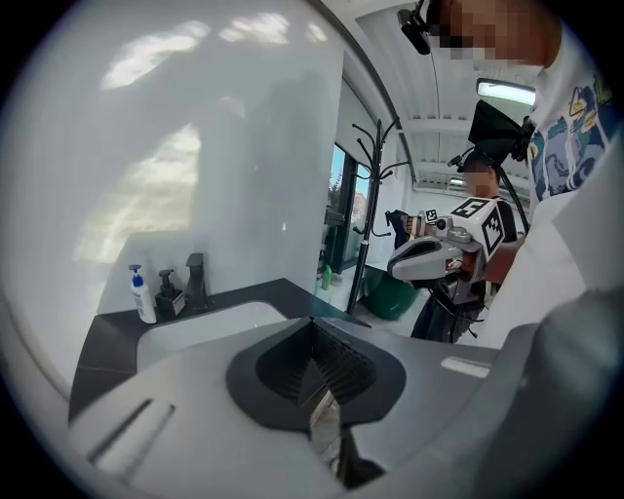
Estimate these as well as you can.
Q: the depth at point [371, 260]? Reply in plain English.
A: 234.7 centimeters from the camera.
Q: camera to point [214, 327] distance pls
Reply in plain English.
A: The depth is 39.0 centimeters.
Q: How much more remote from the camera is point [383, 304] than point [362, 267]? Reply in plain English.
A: 63.5 centimeters farther.
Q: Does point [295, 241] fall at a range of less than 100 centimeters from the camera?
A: yes
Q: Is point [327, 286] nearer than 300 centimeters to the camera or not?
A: yes
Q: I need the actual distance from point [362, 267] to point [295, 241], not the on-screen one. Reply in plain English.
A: I get 43.8 centimeters.
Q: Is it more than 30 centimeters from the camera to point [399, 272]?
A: no
